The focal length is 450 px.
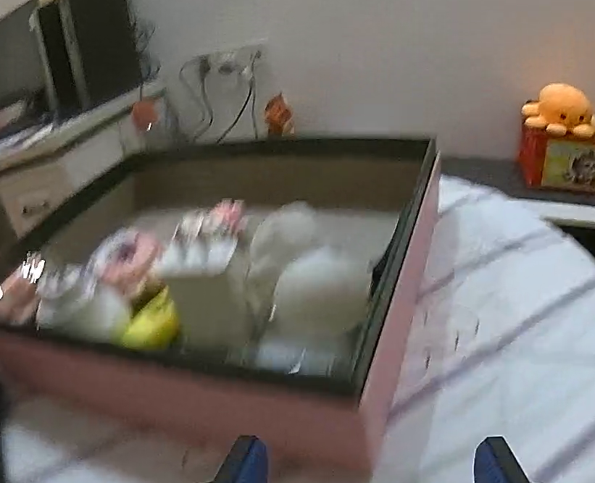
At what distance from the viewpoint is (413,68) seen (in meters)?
1.18

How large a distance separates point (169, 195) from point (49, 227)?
0.12 metres

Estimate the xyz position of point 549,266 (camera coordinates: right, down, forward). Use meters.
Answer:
(0.156, 0.011, 0.247)

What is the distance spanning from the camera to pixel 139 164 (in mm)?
409

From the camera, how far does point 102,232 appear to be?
375 mm

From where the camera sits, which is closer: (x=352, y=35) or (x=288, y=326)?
(x=288, y=326)

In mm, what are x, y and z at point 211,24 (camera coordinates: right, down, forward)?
(-284, -681, 1258)

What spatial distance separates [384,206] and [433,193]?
0.06 meters

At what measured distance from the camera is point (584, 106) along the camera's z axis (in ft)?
2.98

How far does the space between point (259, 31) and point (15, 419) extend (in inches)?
49.69

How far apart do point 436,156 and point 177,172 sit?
9.02 inches

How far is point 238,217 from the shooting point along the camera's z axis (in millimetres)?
319

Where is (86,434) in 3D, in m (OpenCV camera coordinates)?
(-0.112, 0.091, 0.196)

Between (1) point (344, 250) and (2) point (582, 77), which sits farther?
(2) point (582, 77)

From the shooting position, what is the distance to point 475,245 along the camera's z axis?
27.8 centimetres

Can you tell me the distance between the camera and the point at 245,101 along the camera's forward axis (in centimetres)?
135.7

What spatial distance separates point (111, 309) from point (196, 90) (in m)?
1.28

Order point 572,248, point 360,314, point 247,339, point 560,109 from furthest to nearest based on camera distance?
point 560,109, point 572,248, point 247,339, point 360,314

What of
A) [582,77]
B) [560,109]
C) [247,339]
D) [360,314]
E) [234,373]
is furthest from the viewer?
[582,77]

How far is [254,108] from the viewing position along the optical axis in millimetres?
1368

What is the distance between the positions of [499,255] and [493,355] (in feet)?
0.30

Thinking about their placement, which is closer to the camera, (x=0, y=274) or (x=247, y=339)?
(x=247, y=339)

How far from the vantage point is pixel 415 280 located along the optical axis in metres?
0.23
